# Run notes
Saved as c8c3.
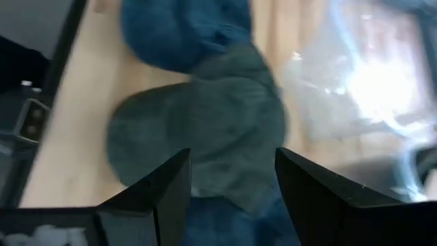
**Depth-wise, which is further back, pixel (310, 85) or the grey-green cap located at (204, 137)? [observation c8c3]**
pixel (310, 85)

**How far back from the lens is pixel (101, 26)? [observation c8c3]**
around 13.0 inches

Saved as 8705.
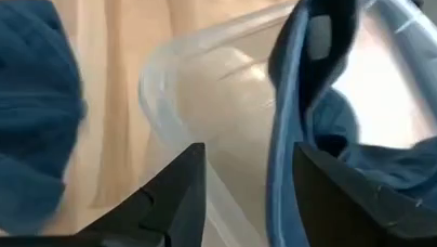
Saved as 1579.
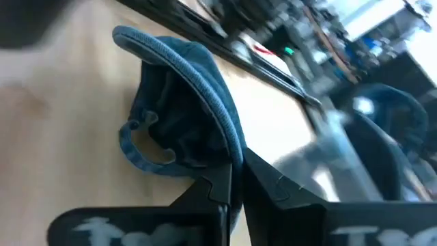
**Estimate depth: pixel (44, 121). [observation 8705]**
around 10.4 inches

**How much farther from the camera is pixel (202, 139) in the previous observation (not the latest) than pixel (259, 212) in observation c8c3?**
2.6 inches

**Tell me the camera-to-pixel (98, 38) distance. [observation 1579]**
around 10.6 inches

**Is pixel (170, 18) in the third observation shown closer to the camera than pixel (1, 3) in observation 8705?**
no

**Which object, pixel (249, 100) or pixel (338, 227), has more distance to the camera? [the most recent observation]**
pixel (249, 100)

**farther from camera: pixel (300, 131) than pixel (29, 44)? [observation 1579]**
yes

